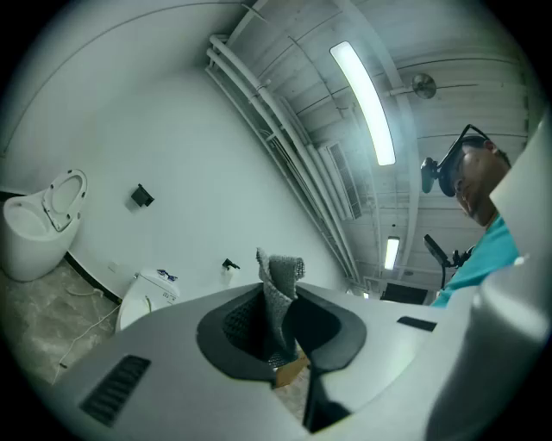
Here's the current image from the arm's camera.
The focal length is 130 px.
> How far would I have to move to get from the surface at (259, 140) to the surface at (371, 144) in a straight line? Roughly is fine. Say it as you would aloud.
One hundred forty-seven centimetres
> How far would I have to move to get from the surface at (227, 252) to the surface at (350, 127) in a straight line? Roughly is fine. Say it as you would aloud.
Two hundred ten centimetres
> How far would I have to move to get from the surface at (270, 177) to the surface at (229, 189) in a straight line? Roughly is fine. Say it as you would aloud.
Sixty-four centimetres
> Compared with the surface at (259, 140), is the surface at (371, 144) farther from the camera? (Y/N)
N
> Estimate how far from the lens the surface at (227, 252) is. Roughly is fine. Say it as you would aloud.
One hundred forty-six centimetres
